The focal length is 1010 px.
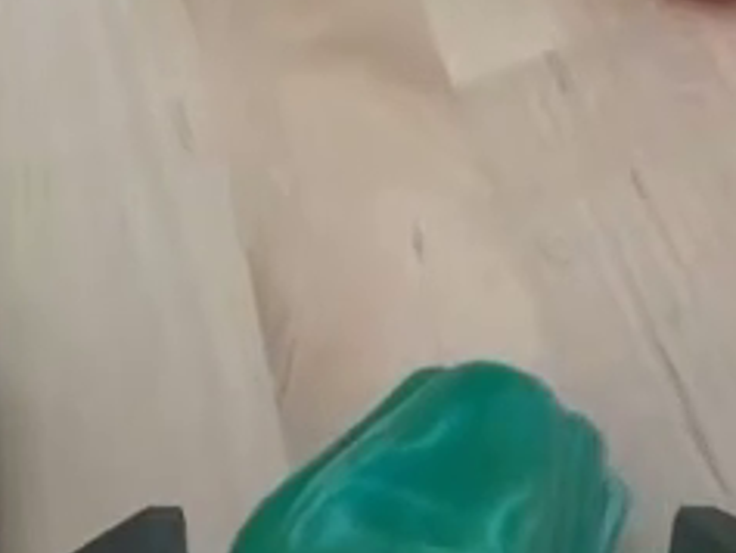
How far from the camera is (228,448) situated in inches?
6.71

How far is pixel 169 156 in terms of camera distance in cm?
20.4

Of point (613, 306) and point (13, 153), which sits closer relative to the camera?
point (613, 306)

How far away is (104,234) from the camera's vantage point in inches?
7.85

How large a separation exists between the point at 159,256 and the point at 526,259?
0.229ft

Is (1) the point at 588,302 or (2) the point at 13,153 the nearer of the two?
(1) the point at 588,302

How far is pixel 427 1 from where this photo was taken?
205 millimetres

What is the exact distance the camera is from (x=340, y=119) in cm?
19.7

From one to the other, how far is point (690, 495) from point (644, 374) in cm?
2.0

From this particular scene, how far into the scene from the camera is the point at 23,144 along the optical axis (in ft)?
0.712

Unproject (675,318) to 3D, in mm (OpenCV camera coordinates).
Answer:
(49, 7, 161)

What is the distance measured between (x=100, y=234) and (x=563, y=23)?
0.321 ft

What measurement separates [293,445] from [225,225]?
0.157 ft

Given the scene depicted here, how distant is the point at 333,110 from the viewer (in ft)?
0.652

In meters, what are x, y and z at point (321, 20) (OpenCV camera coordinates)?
(-0.010, -0.052, 0.210)

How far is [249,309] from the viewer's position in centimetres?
18.3

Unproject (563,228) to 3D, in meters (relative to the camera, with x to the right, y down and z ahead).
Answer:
(0.033, -0.008, 0.173)

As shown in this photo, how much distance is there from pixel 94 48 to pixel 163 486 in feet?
0.343

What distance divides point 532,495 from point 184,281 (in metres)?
0.094

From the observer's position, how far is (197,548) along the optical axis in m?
0.163

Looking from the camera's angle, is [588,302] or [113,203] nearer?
[588,302]
